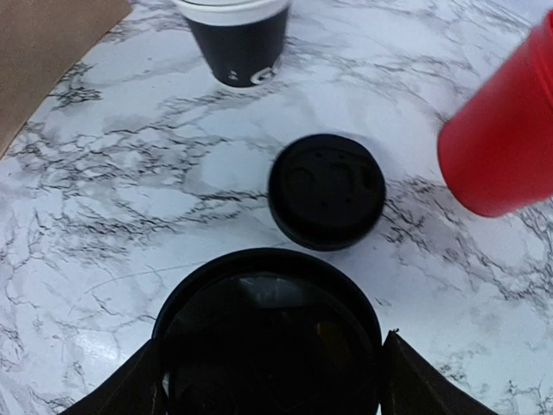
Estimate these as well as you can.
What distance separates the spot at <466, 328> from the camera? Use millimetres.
198
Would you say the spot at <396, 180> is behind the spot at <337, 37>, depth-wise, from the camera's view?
No
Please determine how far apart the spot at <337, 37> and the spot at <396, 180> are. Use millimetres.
160
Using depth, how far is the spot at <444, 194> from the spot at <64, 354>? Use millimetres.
368
